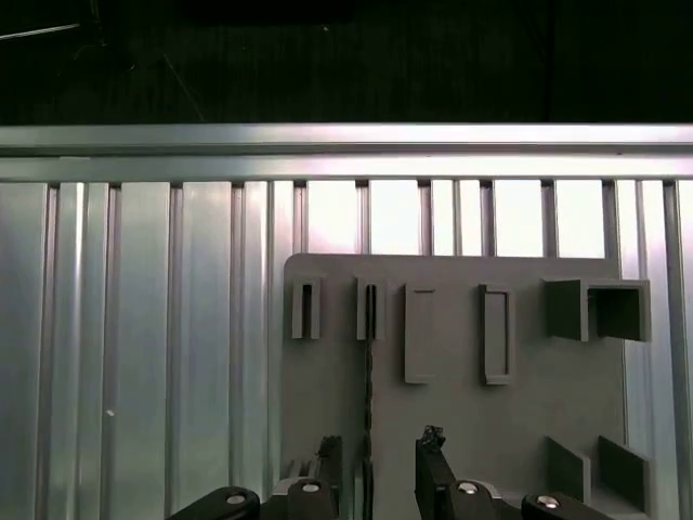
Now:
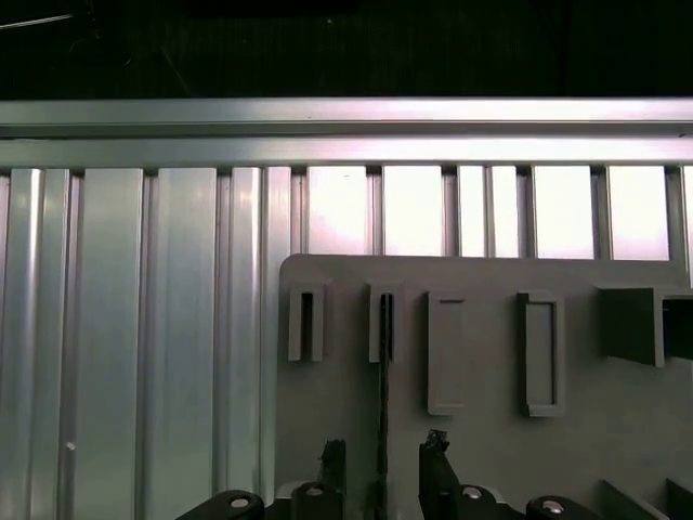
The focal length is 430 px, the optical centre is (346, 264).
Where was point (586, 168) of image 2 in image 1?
[537, 181]
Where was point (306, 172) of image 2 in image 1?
[306, 185]
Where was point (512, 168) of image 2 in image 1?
[476, 182]
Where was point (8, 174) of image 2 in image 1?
[56, 187]
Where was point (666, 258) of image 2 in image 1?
[602, 256]
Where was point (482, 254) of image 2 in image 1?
[451, 252]
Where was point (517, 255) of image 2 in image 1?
[480, 253]
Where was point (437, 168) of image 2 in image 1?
[414, 182]
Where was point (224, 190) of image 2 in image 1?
[237, 199]
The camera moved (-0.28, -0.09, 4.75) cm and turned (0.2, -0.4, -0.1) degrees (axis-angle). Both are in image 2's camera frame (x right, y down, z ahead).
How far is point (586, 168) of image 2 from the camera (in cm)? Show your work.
Match in image 1: (537, 181)
Lens distortion: small
Without the rotation = (537, 181) rotated by (-0.2, 0.4, 0.1) degrees = (541, 183)
Parallax in x = 541 - 586 = -45 px
Pixels from centre = 541 - 346 = 195 px
Depth = (focal length · move right - pixels from centre · move ahead) / parallax = (430 · (-0.28) - 195 · 4.75) / (-45) = (-120.4 - 926.25) / (-45) = -1046.65 / (-45) = 23.3 cm
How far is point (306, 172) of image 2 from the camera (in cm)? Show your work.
Match in image 1: (306, 185)
Lens distortion: small
Without the rotation = (306, 185) rotated by (-0.2, 0.4, 0.1) degrees = (309, 187)
Parallax in y = 187 - 172 = 15 px
Pixels from centre = 187 - 264 = -77 px
Depth = (focal length · move down - pixels from centre · move ahead) / parallax = (430 · (-0.09) - (-77) · 4.75) / 15 = (-38.7 - (-365.75)) / 15 = 327.05 / 15 = 21.8 cm
